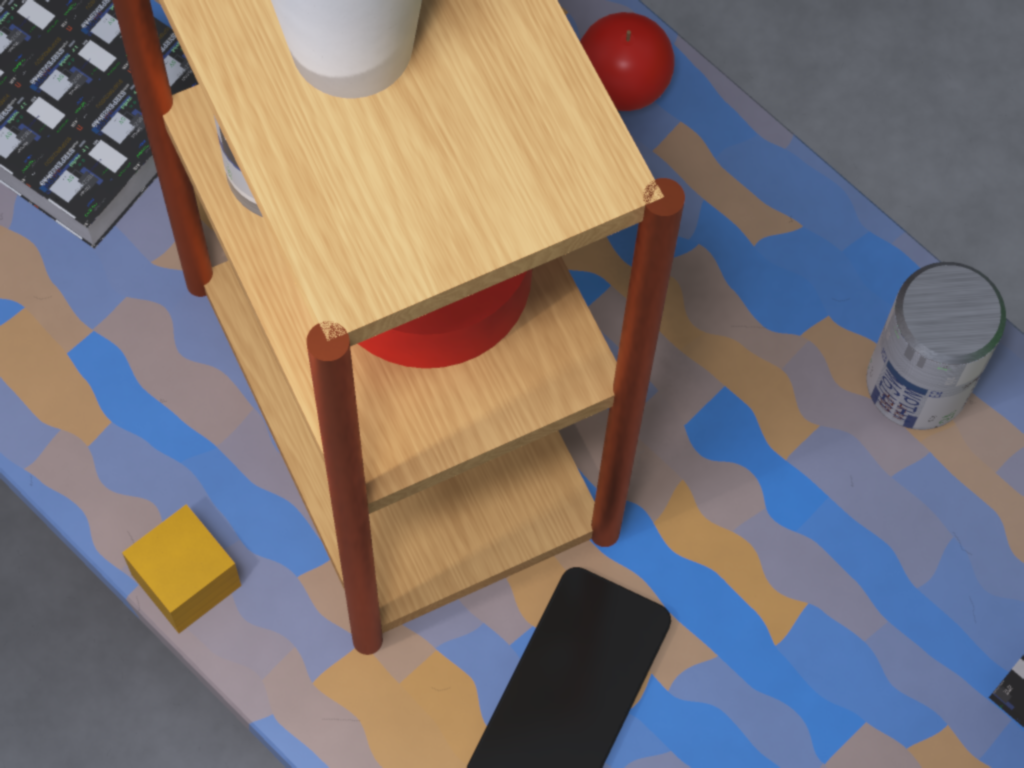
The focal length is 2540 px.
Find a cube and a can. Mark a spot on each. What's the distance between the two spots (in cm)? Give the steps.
Cube: pixel (182, 568), depth ≈ 151.2 cm
Can: pixel (935, 345), depth ≈ 149.2 cm
Offset across the image ≈ 46.5 cm
Depth offset = 151.2 - 149.2 = 2.0 cm
Distance = √(offset across the image² + depth offset²) = √(46.5² + 2.0²) = 46.5 cm
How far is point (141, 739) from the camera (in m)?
2.444
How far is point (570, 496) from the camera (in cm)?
156.6
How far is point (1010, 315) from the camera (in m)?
2.618
